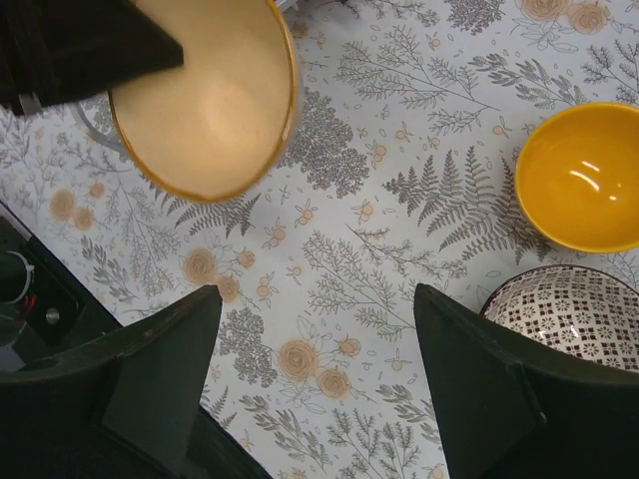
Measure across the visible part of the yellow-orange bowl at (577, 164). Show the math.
Actual size: about 10.7 cm
Edges: (577, 106), (577, 249)
Size in the image = 249 - 106 = 143 px
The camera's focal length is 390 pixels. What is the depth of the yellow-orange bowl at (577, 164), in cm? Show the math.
Distance from the camera = focal length * actual size / size in the image = 390 * 10.7 / 143 = 29.2 cm
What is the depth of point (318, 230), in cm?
39.4
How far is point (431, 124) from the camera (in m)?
0.373
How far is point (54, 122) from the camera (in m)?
0.504
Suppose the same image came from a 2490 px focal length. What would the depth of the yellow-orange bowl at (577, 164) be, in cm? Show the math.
Distance from the camera = focal length * actual size / size in the image = 2490 * 10.7 / 143 = 186.3 cm
